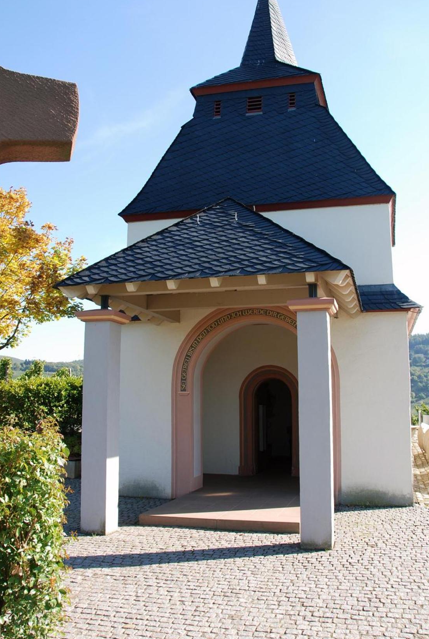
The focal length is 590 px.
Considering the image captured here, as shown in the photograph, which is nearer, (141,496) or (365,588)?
(365,588)

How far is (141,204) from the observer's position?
12.7 m

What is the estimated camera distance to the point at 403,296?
1059cm

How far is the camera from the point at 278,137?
13.0 meters

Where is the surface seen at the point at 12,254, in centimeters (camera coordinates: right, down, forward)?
(-553, -178, 1628)

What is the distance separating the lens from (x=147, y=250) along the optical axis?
8808 millimetres

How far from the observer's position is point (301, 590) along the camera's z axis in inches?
233

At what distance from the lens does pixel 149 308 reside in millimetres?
10172

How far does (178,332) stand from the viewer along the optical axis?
11.3 metres

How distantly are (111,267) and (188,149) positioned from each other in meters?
5.92

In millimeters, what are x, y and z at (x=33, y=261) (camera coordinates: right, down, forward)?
(-5207, -1677, 17149)

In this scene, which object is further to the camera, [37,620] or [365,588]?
[365,588]

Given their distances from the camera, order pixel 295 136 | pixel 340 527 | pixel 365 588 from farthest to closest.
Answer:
pixel 295 136 → pixel 340 527 → pixel 365 588

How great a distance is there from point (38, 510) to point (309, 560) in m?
4.02

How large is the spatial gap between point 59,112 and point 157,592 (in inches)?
185

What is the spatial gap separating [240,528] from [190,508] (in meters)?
1.25

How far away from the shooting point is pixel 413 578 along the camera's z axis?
6244mm

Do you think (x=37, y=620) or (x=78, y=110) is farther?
(x=37, y=620)

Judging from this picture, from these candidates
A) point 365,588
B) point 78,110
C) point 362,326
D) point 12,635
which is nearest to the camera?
point 78,110

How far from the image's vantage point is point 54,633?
4780 mm

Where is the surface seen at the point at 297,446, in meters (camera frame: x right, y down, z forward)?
(1.87, 2.86, 13.31)

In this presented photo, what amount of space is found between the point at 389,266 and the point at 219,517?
5.53 meters

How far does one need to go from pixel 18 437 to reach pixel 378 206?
8859mm
